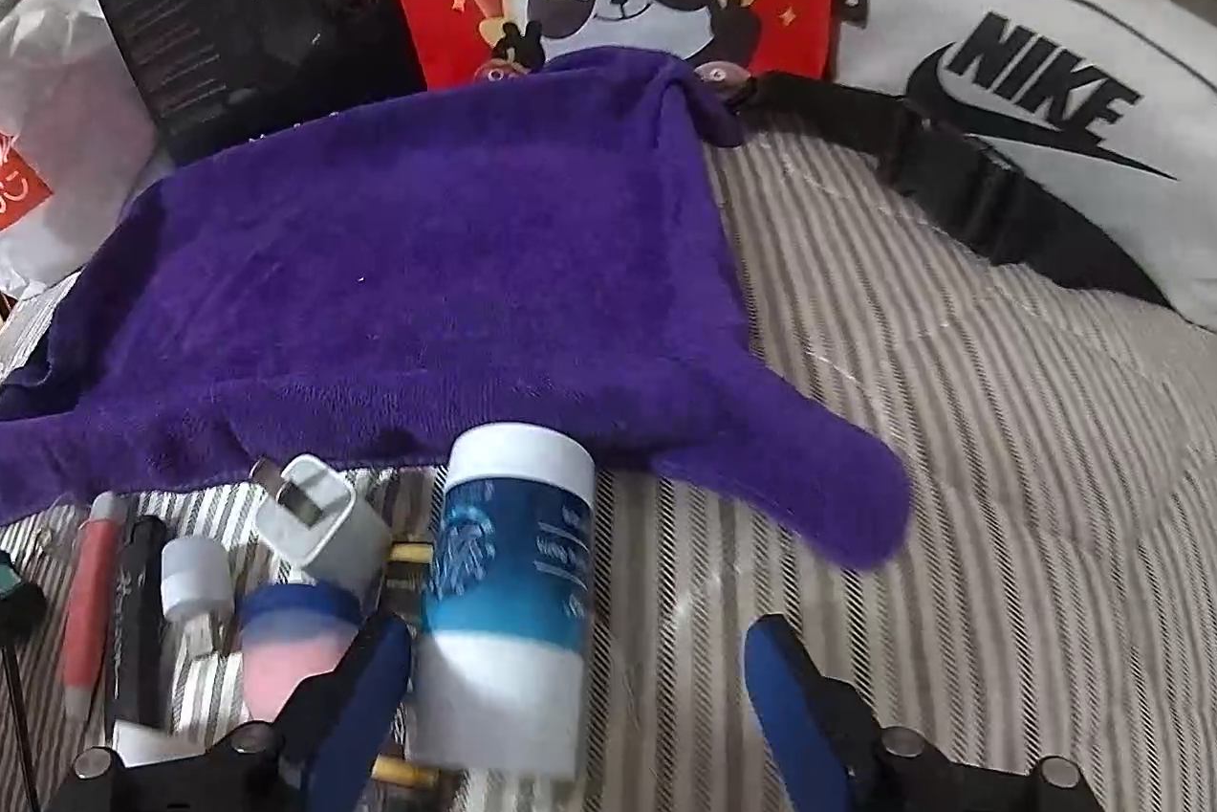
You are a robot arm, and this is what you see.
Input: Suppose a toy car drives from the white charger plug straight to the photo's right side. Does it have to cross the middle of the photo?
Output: Yes
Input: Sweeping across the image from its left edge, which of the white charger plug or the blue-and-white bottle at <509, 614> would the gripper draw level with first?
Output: The white charger plug
